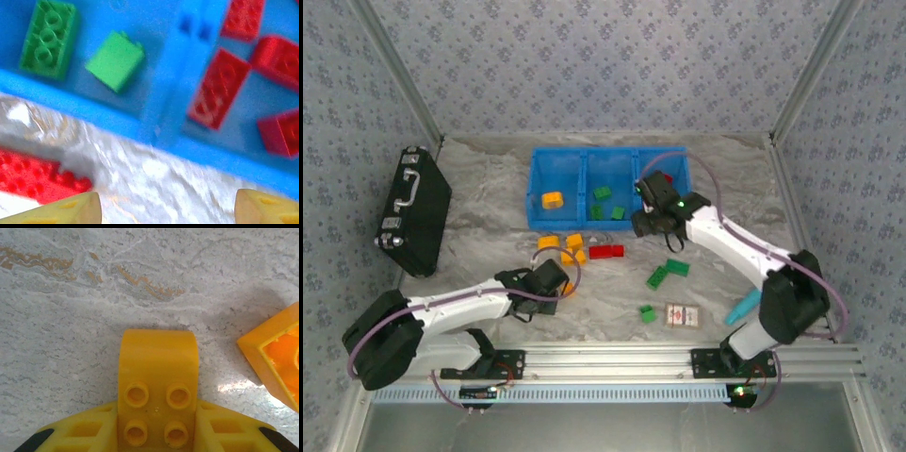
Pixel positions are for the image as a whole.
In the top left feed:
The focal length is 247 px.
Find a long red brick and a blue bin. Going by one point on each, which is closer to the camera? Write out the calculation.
Long red brick: pixel (23, 172), depth ≈ 19.9 cm
Blue bin: pixel (171, 109), depth ≈ 13.2 cm
Depths: 13.2 < 19.9
Closer to the camera: blue bin
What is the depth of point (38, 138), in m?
0.222
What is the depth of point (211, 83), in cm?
20.9
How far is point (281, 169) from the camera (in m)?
0.223
